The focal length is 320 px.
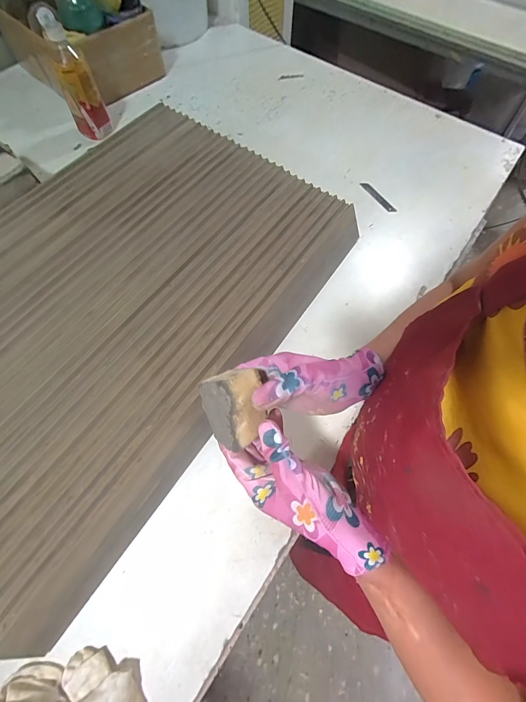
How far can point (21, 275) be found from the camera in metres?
0.501

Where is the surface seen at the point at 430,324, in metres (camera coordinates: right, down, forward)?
(0.137, -0.022, 0.259)

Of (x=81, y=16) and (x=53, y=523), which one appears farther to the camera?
(x=81, y=16)

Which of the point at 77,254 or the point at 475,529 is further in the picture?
the point at 77,254

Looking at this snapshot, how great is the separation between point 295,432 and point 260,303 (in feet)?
0.670

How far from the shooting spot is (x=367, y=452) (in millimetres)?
262

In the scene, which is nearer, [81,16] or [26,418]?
[26,418]

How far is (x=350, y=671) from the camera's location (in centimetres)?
104.5

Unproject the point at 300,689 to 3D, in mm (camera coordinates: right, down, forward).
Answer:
(121, 1086, 1018)

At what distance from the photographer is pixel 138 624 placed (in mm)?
382

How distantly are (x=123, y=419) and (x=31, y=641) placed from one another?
0.245m

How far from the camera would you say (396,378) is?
267 mm

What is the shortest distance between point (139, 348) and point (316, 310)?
0.301 metres

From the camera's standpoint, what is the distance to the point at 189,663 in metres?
0.366

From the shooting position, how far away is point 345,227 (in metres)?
0.578

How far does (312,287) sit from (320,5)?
139.2cm

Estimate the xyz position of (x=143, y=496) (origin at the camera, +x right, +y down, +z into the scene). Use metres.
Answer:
(-0.149, 0.183, 0.397)

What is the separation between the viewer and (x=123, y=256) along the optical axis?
51.6 centimetres

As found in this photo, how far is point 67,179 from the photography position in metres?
0.585

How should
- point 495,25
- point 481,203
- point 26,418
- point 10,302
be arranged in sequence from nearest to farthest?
1. point 26,418
2. point 10,302
3. point 481,203
4. point 495,25

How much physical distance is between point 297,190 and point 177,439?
48.5 cm

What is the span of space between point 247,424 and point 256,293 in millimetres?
266

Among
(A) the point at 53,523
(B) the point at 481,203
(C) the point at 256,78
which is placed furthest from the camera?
(C) the point at 256,78
